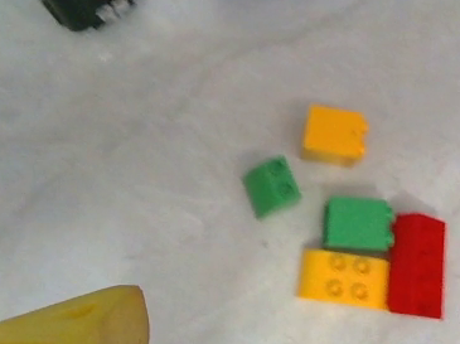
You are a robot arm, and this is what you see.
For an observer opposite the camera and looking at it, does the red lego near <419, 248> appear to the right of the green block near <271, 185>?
No
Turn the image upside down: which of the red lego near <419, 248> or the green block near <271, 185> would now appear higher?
The red lego
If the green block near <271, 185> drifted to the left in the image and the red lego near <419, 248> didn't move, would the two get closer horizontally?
No
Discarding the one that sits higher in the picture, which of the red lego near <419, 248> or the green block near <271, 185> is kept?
The red lego
